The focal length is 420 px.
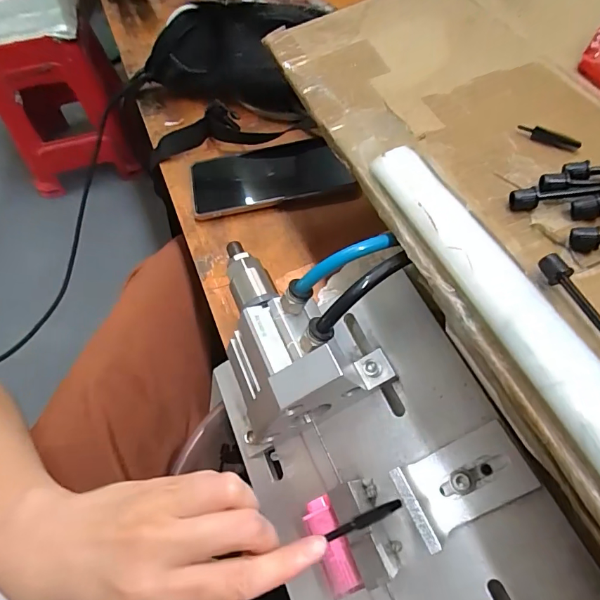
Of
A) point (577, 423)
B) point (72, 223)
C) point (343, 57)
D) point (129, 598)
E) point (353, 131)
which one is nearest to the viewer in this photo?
point (577, 423)

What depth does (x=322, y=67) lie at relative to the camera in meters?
0.305

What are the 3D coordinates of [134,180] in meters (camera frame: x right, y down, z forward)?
(-0.596, -0.432, 1.529)

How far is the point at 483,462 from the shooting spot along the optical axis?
0.232 meters

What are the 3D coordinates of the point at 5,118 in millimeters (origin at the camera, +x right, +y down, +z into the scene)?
(-873, -538, 1257)

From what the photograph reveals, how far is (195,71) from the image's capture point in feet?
1.599

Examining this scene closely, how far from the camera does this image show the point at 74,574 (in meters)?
0.192

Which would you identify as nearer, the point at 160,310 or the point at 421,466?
the point at 421,466

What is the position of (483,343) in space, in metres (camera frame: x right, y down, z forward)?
(0.079, 0.019, 0.184)

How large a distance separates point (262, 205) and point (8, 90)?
3.977 ft

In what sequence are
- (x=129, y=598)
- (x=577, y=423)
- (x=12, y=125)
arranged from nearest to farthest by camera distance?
(x=577, y=423), (x=129, y=598), (x=12, y=125)

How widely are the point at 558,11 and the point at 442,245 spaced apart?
23.5 centimetres

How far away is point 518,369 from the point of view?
175 millimetres

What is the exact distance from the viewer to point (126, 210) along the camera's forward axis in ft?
5.223

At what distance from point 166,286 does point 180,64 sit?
0.252 m

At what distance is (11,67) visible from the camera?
1.137m

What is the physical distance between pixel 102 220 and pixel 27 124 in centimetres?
39.7

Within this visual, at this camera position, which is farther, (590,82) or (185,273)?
(185,273)

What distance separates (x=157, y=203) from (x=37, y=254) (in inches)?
30.43

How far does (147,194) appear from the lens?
1556mm

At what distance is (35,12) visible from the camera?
1.252 metres
